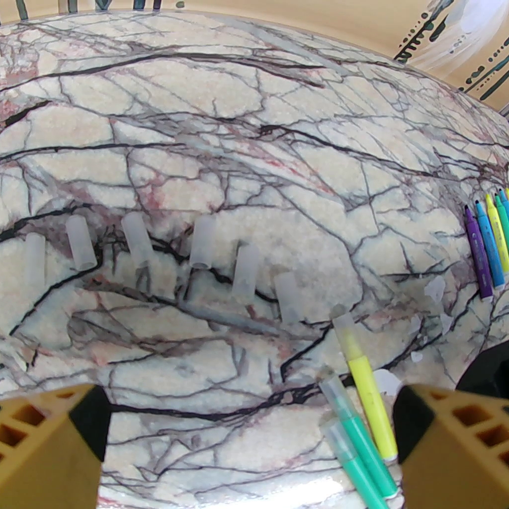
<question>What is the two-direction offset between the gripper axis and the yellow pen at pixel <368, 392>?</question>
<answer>Shift it 3.7 inches to the right and 4.6 inches down.</answer>
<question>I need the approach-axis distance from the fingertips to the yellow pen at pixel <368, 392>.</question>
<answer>Around 3.1 inches to go.</answer>
